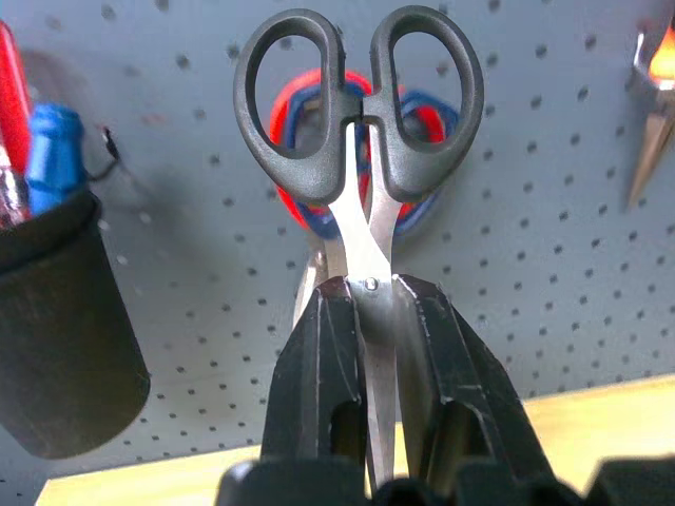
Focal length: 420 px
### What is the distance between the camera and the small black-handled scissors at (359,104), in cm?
About 10.4 cm

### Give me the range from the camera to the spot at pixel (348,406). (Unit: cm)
About 6.3 cm

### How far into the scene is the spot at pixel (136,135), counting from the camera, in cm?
About 20.6 cm

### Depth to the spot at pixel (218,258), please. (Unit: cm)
About 25.1 cm

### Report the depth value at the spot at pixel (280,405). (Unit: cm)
About 6.5 cm

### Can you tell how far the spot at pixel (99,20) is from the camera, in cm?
About 17.9 cm

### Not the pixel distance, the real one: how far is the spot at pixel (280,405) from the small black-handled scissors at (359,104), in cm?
About 7.4 cm

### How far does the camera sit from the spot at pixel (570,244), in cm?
About 26.1 cm

